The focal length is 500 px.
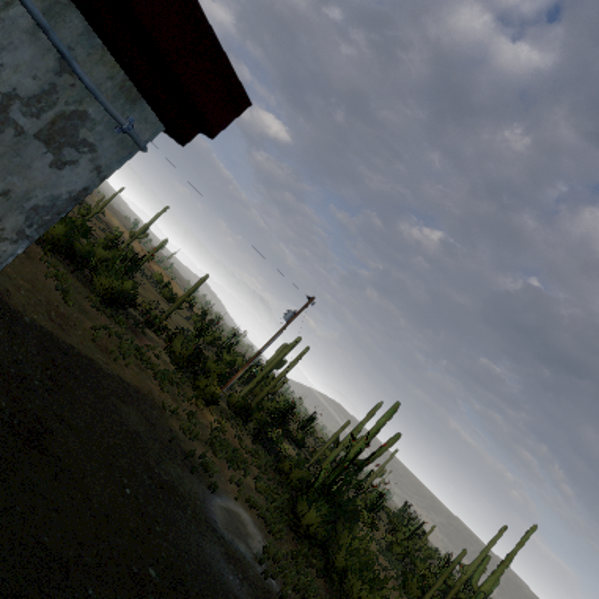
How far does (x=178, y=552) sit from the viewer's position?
1112 cm

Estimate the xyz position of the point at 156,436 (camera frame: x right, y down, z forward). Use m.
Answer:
(-4.51, 4.14, 16.16)

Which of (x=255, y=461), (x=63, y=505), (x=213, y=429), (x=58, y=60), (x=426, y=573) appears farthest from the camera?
(x=426, y=573)

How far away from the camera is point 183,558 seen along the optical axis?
36.4 feet

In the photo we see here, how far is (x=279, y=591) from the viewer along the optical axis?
1455 cm

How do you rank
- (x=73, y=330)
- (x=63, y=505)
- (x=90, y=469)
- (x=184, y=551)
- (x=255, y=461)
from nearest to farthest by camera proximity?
(x=63, y=505), (x=90, y=469), (x=184, y=551), (x=73, y=330), (x=255, y=461)

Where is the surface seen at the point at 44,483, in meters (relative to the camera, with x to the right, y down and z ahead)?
(-4.17, 2.92, 8.50)

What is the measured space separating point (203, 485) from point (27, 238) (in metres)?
16.4

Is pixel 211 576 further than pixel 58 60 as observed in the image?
Yes

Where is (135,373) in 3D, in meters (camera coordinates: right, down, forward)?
(-6.51, 2.78, 20.15)

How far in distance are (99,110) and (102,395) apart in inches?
566

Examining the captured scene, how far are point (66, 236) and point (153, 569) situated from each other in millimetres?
17433

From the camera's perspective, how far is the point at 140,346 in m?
23.0

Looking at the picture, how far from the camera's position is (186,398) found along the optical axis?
24.5 m

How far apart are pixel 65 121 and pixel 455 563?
42.7 metres

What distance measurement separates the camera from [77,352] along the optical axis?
15.5 m

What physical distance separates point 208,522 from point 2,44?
48.3ft

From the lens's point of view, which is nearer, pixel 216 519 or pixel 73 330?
pixel 216 519

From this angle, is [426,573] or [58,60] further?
[426,573]

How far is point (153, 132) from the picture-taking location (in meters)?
1.50

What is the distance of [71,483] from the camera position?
30.5 ft

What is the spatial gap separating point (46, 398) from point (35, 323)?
411 centimetres

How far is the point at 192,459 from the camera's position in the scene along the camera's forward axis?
57.8ft
